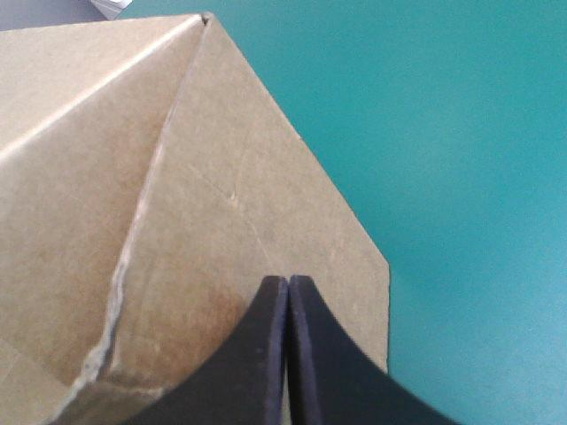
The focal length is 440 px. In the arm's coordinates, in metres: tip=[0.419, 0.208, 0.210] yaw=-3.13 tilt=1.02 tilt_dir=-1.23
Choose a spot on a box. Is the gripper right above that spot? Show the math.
Box: pixel (162, 186)
Where the gripper would land: (402, 384)
Offset right in the picture ≈ -0.012 m
Offset up in the picture ≈ 0.018 m
Picture right, in the arm's axes = (cos(yaw), sin(yaw)) = (cos(-3.13), sin(-3.13)) = (-1.000, -0.012)
Picture up, in the arm's axes = (-sin(yaw), cos(yaw)) = (0.012, -1.000)
Move = offset right · picture right + offset up · picture up = -0.012 · (-1.000, -0.012) + 0.018 · (0.012, -1.000) = (0.012, -0.018) m
Target = tip + move = (0.419, 0.208) + (0.012, -0.018) = (0.431, 0.190) m
Length of the move = √(0.012² + (-0.018)²) = 0.022 m
Lined up (within 0.02 m)? 0.022 ≥ 0.02, so no
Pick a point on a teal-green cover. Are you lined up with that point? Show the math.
Teal-green cover: pixel (428, 105)
Where the gripper would land: (402, 384)
Offset right in the picture ≈ 0.041 m
Offset up in the picture ≈ 0.171 m
Picture right, in the arm's axes = (cos(yaw), sin(yaw)) = (cos(-3.13), sin(-3.13)) = (-1.000, -0.012)
Picture up, in the arm's axes = (-sin(yaw), cos(yaw)) = (0.012, -1.000)
Move = offset right · picture right + offset up · picture up = 0.041 · (-1.000, -0.012) + 0.171 · (0.012, -1.000) = (-0.039, -0.171) m
Target = tip + move = (0.419, 0.208) + (-0.039, -0.171) = (0.380, 0.037) m
Length of the move = √((-0.039)² + (-0.171)²) = 0.175 m
Lined up (within 0.02 m)? 0.175 ≥ 0.02, so no
